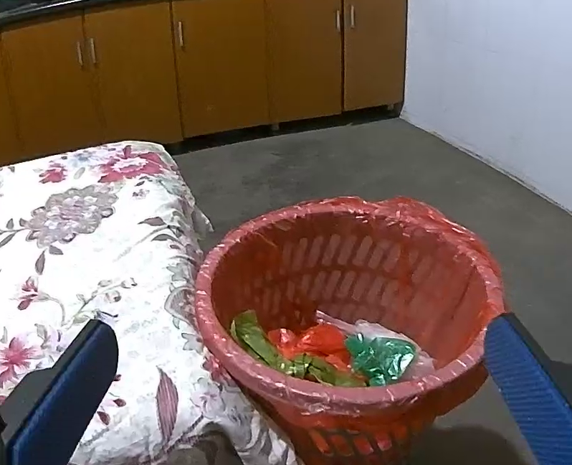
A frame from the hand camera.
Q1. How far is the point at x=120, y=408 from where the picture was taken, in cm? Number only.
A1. 27.8

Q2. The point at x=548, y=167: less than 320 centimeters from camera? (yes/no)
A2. yes

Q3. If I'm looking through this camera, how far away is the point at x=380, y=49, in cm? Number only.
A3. 203.9

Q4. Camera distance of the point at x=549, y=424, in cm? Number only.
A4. 7.6

